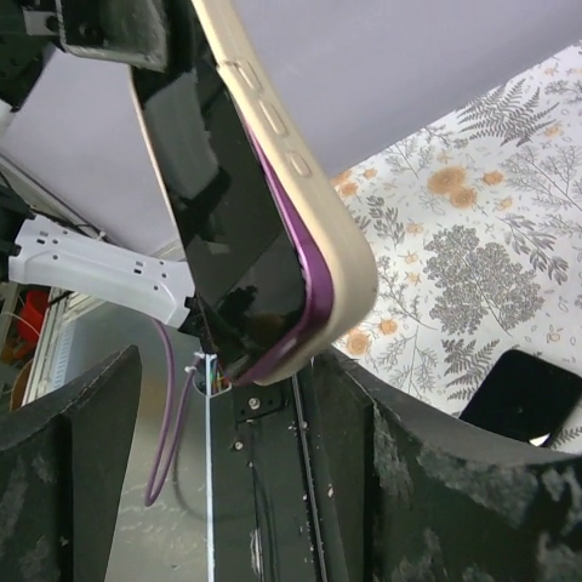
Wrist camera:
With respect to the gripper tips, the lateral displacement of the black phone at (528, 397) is 27 centimeters right.
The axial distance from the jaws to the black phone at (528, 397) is 12 centimeters.
